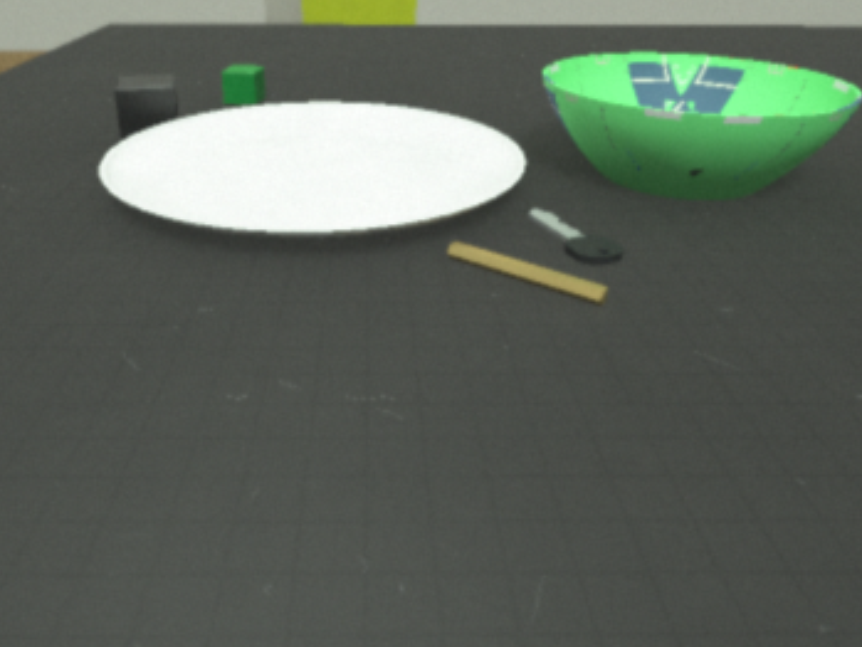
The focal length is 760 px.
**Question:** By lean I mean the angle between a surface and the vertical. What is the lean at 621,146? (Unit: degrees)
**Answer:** 35 deg

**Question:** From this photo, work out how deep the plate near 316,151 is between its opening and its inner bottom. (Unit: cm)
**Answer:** 1.1 cm

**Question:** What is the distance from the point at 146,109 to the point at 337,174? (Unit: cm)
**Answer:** 12.5 cm

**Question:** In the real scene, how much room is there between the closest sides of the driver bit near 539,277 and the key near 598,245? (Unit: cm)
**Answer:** 2.2 cm

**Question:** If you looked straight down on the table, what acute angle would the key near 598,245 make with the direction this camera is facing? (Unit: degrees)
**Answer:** 26 deg

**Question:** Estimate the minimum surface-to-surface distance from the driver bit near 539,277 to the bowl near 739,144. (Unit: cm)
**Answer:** 8.9 cm

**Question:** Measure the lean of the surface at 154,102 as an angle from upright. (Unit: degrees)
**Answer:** 1 deg

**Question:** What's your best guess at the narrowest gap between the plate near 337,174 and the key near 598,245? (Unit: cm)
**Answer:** 1.3 cm

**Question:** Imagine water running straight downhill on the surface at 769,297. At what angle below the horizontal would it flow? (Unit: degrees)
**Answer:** 0 deg

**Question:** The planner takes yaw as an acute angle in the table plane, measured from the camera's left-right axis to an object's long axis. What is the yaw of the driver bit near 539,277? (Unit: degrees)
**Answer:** 35 deg

